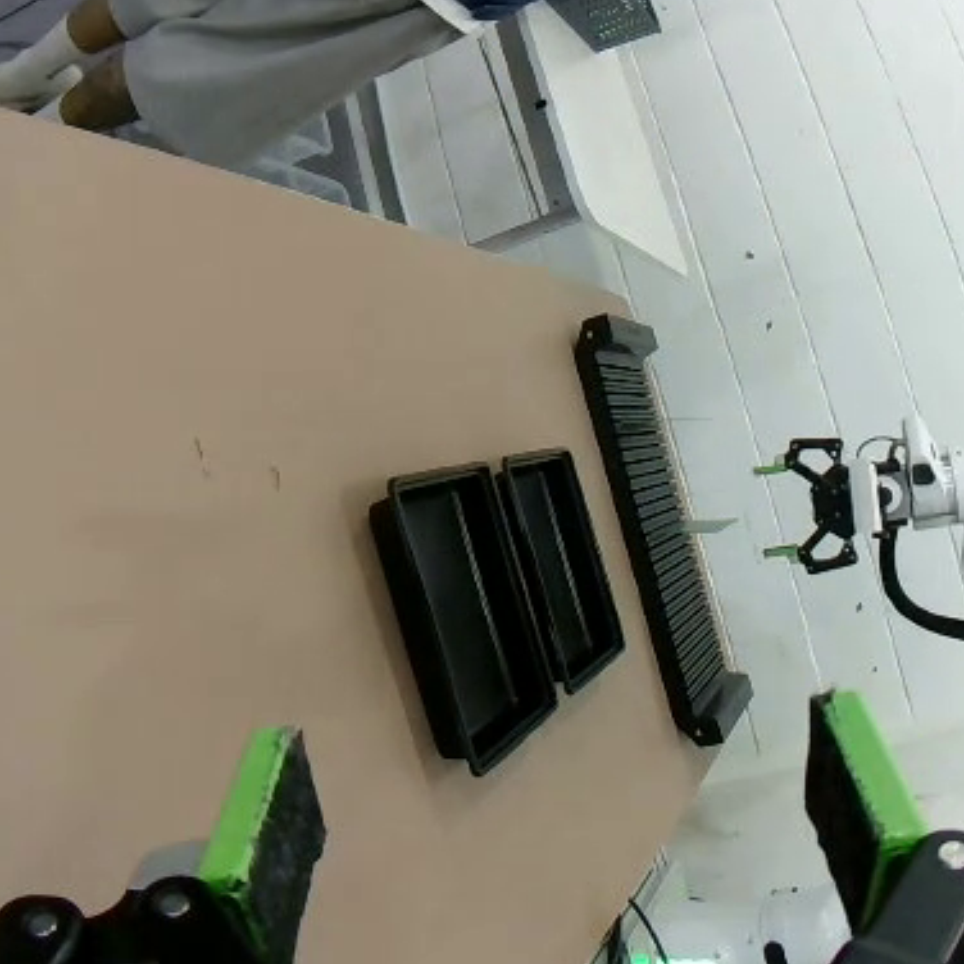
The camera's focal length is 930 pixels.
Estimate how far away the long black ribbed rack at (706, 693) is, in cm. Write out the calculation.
Real span ≈ 47.7 cm
Opposite edges: (606, 317), (722, 740)
Span in the image = sqrt((722 - 606)^2 + (740 - 317)^2) = 439 px
Depth = focal length * real span / span in the image = 930 * 47.7 / 439 = 101.1 cm
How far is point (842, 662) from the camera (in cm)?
203.7
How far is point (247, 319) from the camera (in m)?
0.50
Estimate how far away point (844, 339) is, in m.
2.00
